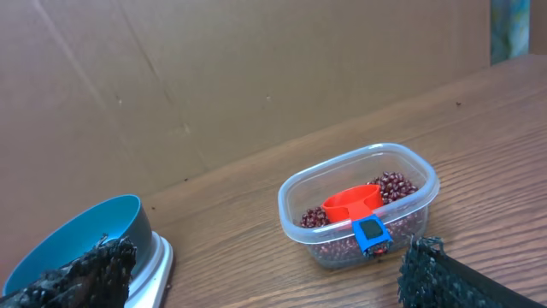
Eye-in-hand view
is the orange scoop located at (350,204) left of the jaws No.
For this image, determine the depth of the orange scoop located at (350,204). Approximately 269 mm.
